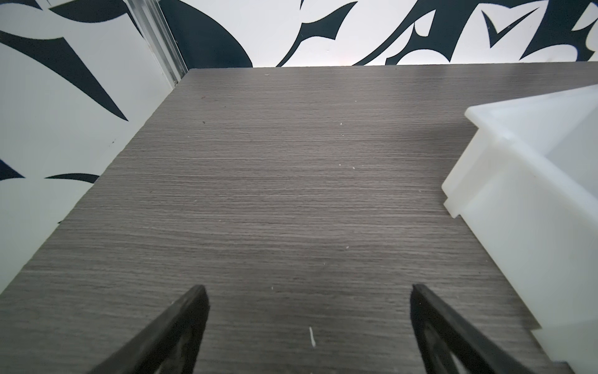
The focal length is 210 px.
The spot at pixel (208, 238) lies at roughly 185 mm from the camera.
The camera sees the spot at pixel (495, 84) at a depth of 329 mm.
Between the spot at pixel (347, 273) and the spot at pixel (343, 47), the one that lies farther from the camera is the spot at pixel (343, 47).
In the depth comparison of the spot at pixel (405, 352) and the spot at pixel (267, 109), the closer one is the spot at pixel (405, 352).
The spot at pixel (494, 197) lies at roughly 144 mm from the camera.
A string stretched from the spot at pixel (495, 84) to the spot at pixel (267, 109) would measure 358 mm.
